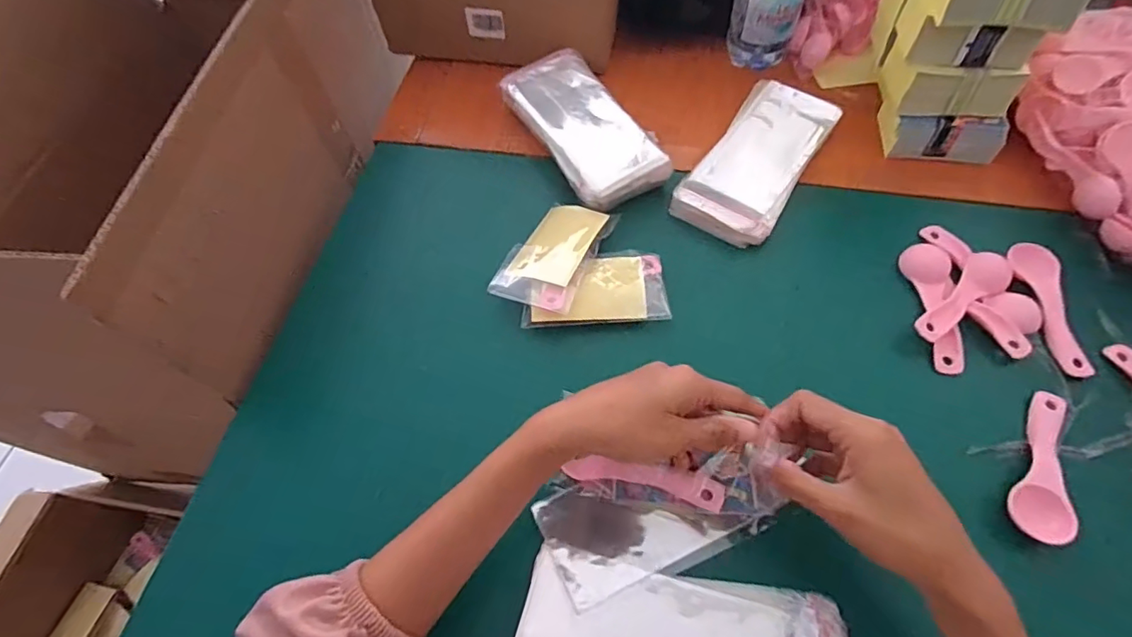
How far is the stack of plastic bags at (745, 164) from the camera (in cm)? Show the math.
Opposite edges: (796, 89), (709, 234)
Physical span across the line of sight ≈ 15.9 cm
Span in the image = √((796 − 709)² + (234 − 89)²) = 169 px
Focal length ≈ 530 px
Depth = focal length × physical span / span in the image = 530 × 15.9 / 169 = 49.9 cm
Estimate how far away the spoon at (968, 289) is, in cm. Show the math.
Opposite edges: (914, 327), (1007, 259)
Physical span across the line of sight ≈ 9.0 cm
Span in the image = √((1007 − 914)² + (327 − 259)²) = 115 px
Depth = focal length × physical span / span in the image = 530 × 9.0 / 115 = 41.5 cm
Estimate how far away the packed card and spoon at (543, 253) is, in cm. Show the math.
Opposite edges: (578, 205), (525, 304)
Physical span across the line of sight ≈ 9.5 cm
Span in the image = √((578 − 525)² + (304 − 205)²) = 112 px
Depth = focal length × physical span / span in the image = 530 × 9.5 / 112 = 45.0 cm
